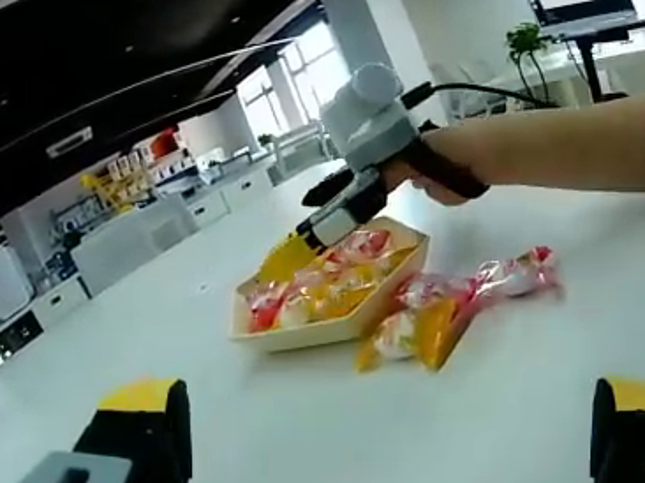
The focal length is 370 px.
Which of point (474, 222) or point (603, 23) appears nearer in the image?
point (474, 222)

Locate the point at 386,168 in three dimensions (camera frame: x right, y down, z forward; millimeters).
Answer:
(52, -60, 296)

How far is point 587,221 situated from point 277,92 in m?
5.896

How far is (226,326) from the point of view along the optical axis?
1.379 ft

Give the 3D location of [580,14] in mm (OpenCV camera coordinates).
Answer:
(638, -573, 641)

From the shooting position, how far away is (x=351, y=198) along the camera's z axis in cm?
29.0

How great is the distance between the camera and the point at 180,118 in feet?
20.423

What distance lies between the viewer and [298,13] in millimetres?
4646

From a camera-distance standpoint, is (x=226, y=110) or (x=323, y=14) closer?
(x=323, y=14)

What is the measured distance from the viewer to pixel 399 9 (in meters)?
3.891

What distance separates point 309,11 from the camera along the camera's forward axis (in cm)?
478.4

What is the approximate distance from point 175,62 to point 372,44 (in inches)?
113.10

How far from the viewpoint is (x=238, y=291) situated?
0.415 meters

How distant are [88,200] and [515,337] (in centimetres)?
739.8

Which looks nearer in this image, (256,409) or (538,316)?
(538,316)

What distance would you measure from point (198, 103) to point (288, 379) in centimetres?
656.2

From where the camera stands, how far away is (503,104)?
212.4 centimetres

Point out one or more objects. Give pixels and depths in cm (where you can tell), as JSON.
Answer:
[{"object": "shallow tan bowl", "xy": [279, 325]}, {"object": "white table", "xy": [344, 478], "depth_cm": 17.4}]
